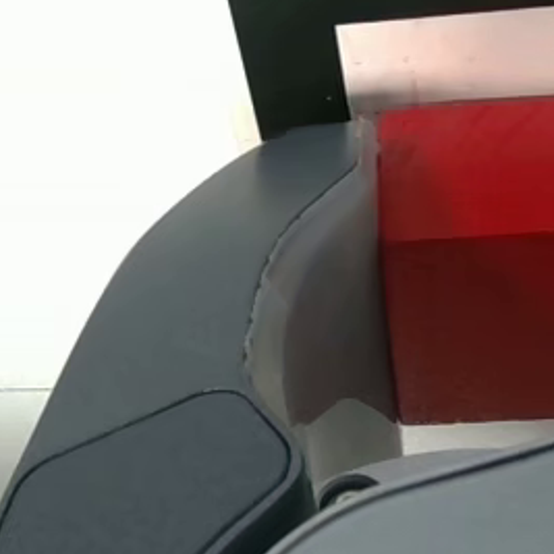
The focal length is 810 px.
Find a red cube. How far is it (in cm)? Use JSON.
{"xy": [515, 256], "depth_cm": 11.5}
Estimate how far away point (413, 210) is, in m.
0.121
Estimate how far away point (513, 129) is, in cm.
13.8
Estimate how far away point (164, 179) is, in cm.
16.6
